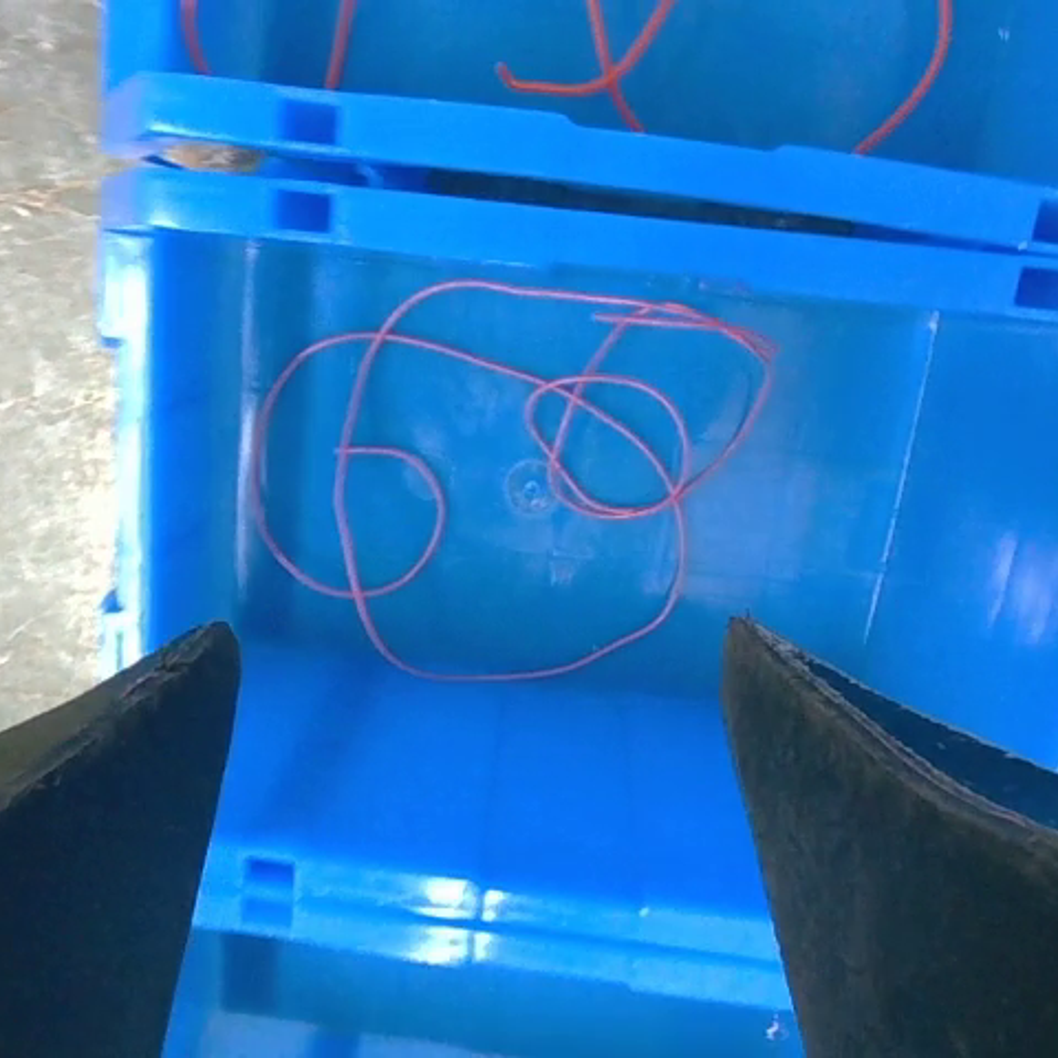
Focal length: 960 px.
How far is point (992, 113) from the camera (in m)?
0.251
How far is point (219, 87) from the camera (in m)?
0.170
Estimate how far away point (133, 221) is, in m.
0.181
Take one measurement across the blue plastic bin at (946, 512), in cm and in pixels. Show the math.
True size: about 16.1 cm
Edge pixels: (603, 984), (682, 224)
Size in pixels = sqrt((682 - 603)^2 + (984 - 224)^2) = 764 px
